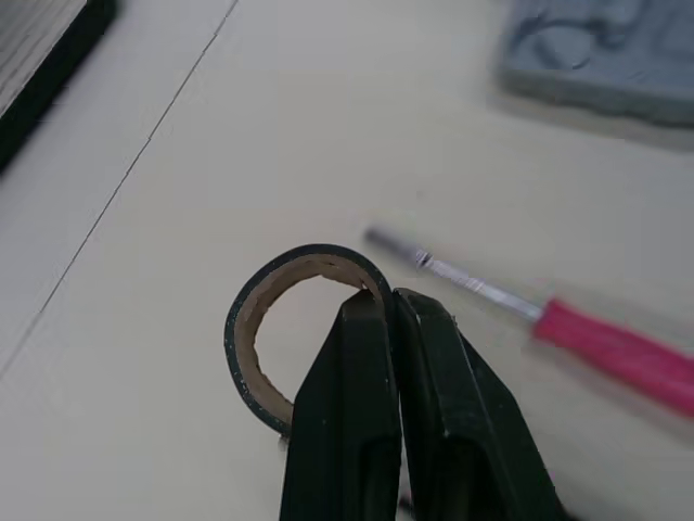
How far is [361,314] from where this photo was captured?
8.4 cm

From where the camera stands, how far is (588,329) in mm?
164

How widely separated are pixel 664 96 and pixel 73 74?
1.236ft

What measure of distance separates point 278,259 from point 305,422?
42 millimetres

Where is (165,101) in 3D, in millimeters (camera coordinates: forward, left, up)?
(285, 125, 108)

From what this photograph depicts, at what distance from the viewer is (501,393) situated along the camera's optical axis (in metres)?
0.066

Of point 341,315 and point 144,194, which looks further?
point 144,194

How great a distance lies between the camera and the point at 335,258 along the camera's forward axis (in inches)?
3.67

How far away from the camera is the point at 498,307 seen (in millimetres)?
190

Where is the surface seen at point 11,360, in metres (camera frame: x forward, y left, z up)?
(0.239, 0.193, -0.056)

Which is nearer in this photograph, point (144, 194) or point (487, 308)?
point (487, 308)

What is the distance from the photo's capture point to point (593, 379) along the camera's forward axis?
0.173 m

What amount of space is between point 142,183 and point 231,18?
13.8 cm

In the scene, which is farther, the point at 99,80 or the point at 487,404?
the point at 99,80

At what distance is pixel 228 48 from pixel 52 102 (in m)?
0.136

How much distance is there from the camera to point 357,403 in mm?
62

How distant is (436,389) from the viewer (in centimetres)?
6.3

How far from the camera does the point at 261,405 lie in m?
0.090

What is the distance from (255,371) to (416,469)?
0.043 meters

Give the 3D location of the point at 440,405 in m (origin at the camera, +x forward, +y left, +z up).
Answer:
(0.060, -0.013, -0.020)

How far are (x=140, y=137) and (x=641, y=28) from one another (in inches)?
11.62

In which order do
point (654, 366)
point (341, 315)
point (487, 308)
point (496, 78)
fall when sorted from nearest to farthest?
point (341, 315), point (654, 366), point (487, 308), point (496, 78)

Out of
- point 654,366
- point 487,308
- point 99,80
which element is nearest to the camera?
point 654,366
